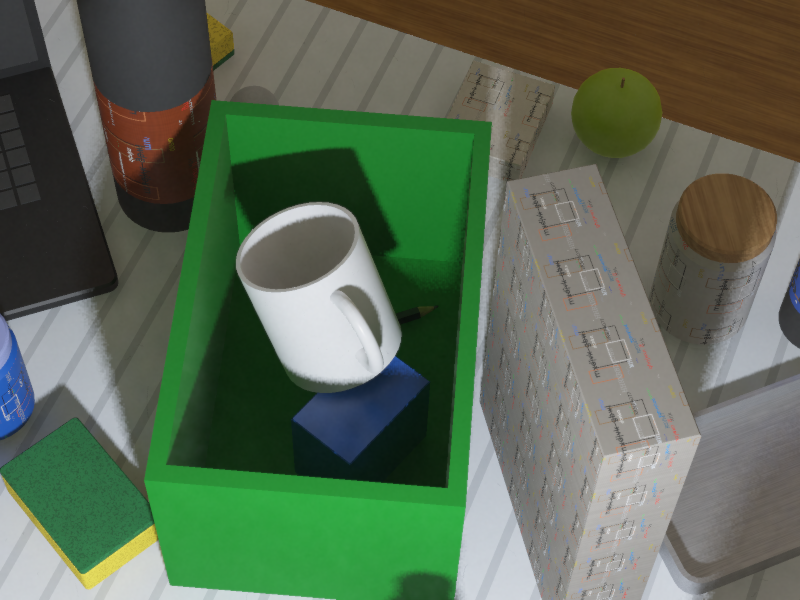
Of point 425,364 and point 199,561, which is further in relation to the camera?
point 425,364

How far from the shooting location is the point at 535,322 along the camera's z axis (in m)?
1.051

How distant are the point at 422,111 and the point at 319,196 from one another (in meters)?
0.182

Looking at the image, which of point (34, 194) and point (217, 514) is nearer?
point (217, 514)

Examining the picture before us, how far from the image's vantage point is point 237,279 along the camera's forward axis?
1.341m

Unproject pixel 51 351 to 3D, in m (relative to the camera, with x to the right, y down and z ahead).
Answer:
(-0.265, 0.039, 1.307)

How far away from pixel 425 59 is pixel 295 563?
499 mm

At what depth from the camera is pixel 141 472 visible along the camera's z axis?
1.255 m

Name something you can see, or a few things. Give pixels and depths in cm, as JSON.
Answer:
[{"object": "jar", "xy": [713, 258], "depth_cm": 122.1}]

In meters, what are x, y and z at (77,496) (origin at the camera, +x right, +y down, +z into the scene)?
(-0.226, 0.138, 1.206)

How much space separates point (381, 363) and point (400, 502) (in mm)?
114

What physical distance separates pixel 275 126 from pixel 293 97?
222 millimetres

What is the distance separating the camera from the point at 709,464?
126.4 centimetres

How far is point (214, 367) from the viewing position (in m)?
1.264

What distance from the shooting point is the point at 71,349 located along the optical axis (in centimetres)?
130.8

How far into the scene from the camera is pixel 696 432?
96.1 centimetres

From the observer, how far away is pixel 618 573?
1113mm

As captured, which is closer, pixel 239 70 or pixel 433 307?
pixel 433 307
